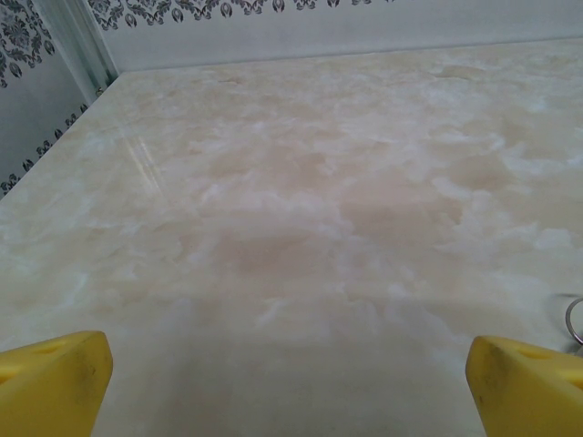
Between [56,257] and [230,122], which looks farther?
[230,122]

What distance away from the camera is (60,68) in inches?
16.49

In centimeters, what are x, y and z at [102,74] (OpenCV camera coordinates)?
(-23.3, -18.8, 45.2)

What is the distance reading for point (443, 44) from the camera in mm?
374

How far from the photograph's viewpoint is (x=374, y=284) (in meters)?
0.182

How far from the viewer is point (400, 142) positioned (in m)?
0.261

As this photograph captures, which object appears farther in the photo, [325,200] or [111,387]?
[325,200]

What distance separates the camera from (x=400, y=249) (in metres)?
0.195

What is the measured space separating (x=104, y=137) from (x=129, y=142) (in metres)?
0.032

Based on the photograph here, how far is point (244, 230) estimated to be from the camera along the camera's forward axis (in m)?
0.219

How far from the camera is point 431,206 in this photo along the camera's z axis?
214mm

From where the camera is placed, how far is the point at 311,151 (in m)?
0.268

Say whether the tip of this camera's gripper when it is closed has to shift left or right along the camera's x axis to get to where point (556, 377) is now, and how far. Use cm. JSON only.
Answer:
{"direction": "right", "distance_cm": 5.2}

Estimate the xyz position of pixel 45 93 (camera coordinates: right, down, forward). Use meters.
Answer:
(-0.270, -0.144, 0.398)

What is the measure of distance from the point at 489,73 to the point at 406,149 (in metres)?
0.138

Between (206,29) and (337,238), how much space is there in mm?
336

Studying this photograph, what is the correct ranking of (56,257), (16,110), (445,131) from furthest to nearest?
(16,110), (445,131), (56,257)

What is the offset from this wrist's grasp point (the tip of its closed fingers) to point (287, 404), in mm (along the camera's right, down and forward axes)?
(0, 41, 54)

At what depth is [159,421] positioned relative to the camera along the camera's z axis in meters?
0.149

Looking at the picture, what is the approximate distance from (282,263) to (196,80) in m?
0.272

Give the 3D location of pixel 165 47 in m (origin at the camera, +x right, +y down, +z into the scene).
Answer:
(-0.146, -0.212, 0.433)

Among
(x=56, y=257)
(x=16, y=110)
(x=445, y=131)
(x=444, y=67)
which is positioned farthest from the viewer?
(x=16, y=110)

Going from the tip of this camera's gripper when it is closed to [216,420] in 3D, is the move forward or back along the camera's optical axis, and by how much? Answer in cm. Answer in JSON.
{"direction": "forward", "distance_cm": 5.3}

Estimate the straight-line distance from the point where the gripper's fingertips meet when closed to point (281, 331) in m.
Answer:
0.079

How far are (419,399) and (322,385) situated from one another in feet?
0.127

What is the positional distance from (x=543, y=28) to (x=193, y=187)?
14.82 inches
